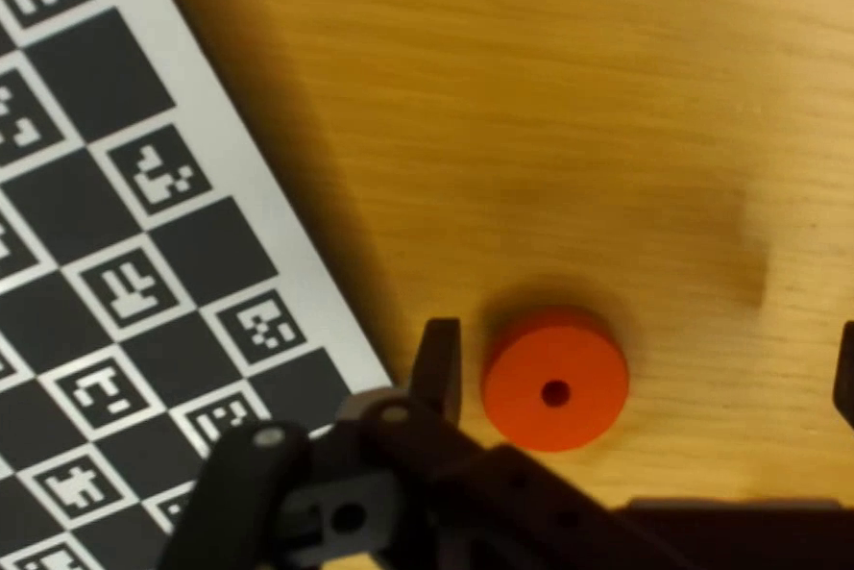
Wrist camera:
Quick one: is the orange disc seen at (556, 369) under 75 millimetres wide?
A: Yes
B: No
A: Yes
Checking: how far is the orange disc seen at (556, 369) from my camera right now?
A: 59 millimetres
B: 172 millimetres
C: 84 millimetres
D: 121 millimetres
B: 172 millimetres
